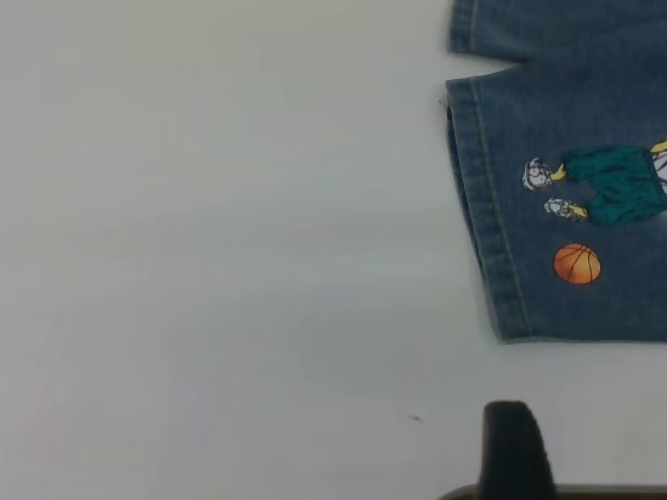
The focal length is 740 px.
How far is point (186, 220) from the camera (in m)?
0.455
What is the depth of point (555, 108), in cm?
49.1
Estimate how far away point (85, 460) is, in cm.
37.7
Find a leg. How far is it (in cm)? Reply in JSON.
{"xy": [563, 209], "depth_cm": 45.6}
